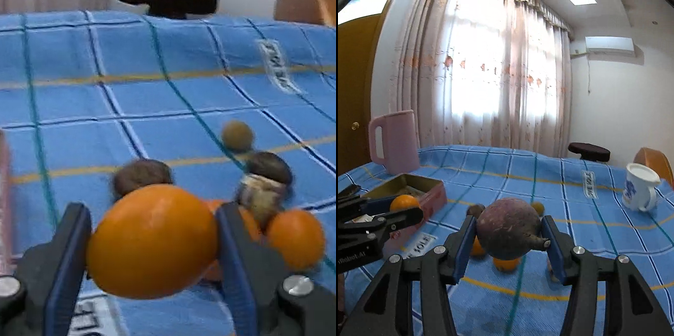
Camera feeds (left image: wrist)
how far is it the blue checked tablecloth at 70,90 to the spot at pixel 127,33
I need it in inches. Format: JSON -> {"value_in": 4}
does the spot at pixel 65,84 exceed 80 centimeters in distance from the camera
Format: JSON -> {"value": false}
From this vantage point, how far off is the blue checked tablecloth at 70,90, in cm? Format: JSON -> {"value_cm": 39}
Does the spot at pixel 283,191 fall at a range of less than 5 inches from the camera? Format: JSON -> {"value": false}
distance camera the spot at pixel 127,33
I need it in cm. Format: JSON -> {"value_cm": 43}
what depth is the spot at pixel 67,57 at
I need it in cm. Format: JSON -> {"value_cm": 41}
